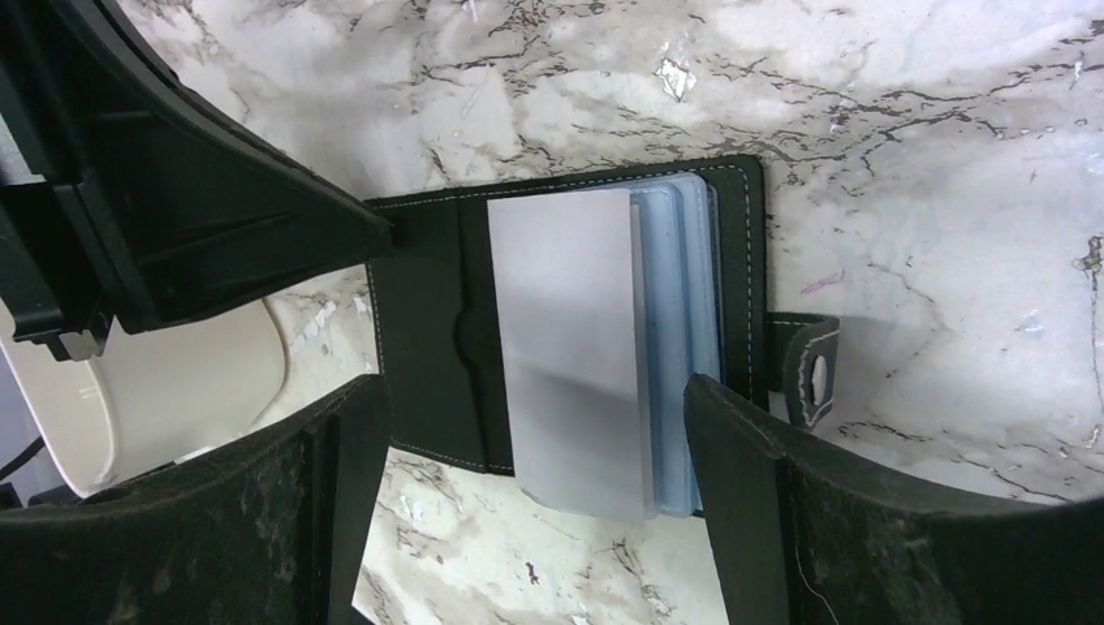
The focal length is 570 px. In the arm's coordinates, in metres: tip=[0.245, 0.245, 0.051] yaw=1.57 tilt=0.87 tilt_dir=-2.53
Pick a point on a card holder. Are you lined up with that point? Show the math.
Card holder: at (431, 283)
Going straight down, the gripper lands at: (571, 370)
Offset right in the image ≈ -0.070 m
Offset up in the image ≈ 0.019 m
Image right, in the arm's axes = (cos(yaw), sin(yaw)) = (cos(1.57), sin(1.57)) = (0.001, 1.000)
Image up, in the arm's axes = (-sin(yaw), cos(yaw)) = (-1.000, 0.001)
Move = offset right × image right + offset up × image up = -0.070 × (0.001, 1.000) + 0.019 × (-1.000, 0.001) = (-0.019, -0.070) m
Goal = tip + move = (0.245, 0.245) + (-0.019, -0.070) = (0.226, 0.175) m
Distance to move = √((-0.019)² + (-0.070)²) = 0.073 m
Lined up (within 0.02 m)? 0.073 ≥ 0.02, so no
